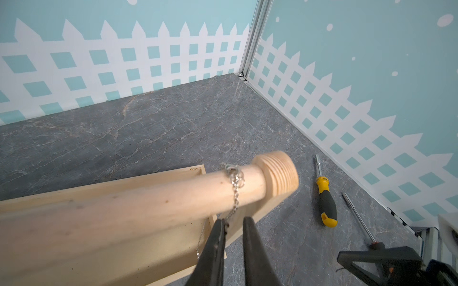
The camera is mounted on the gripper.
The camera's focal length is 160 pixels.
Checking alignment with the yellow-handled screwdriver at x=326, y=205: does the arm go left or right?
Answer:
Right.
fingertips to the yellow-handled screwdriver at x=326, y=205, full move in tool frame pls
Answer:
Right by 20.6 cm, down by 18.7 cm and forward by 18.4 cm.
